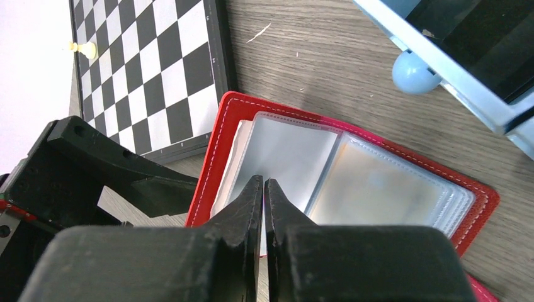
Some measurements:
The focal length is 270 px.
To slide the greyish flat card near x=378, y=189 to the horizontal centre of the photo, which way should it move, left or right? left
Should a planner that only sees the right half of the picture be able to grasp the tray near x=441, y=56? yes
